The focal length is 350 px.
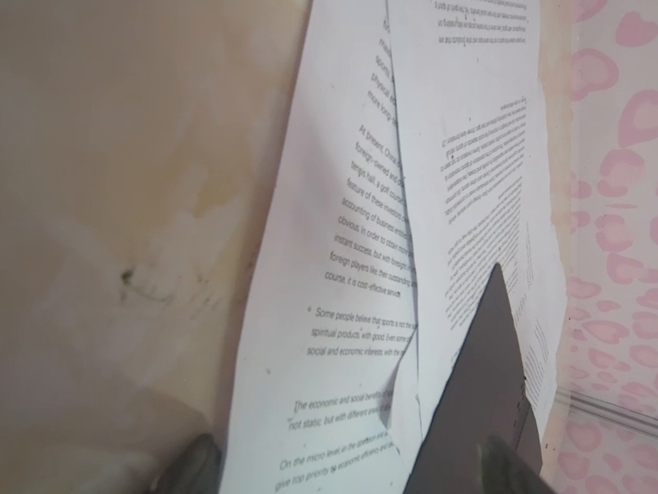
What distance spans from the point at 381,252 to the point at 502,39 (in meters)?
0.168

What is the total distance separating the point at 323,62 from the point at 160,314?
0.084 meters

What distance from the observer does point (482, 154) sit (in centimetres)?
21.8

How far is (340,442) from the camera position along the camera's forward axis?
14.3 centimetres

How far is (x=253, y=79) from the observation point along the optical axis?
96 mm

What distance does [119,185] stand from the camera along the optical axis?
7.6 centimetres

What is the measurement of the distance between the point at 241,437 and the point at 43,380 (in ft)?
0.180

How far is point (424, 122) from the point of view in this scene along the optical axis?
6.39 inches

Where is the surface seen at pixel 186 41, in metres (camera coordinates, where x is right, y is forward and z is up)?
(-0.032, 0.082, 0.044)

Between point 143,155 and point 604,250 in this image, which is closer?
point 143,155

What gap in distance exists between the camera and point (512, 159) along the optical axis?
26.3 cm

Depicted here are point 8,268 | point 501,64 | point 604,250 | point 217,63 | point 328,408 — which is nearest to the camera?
point 8,268

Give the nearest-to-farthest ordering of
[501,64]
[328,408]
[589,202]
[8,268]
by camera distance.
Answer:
[8,268] < [328,408] < [501,64] < [589,202]

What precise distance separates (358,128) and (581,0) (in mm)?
410

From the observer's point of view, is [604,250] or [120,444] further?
[604,250]

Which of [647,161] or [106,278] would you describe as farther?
[647,161]

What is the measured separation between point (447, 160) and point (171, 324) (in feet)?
0.498

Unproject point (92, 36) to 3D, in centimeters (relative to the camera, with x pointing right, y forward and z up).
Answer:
(-4.5, 7.0, 3.8)

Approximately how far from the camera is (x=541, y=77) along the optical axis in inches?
11.69

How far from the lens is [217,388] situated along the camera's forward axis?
9.8cm

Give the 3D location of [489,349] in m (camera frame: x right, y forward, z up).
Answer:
(0.129, 0.273, -0.077)

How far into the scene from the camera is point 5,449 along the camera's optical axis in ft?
0.220

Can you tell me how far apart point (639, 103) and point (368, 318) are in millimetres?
469
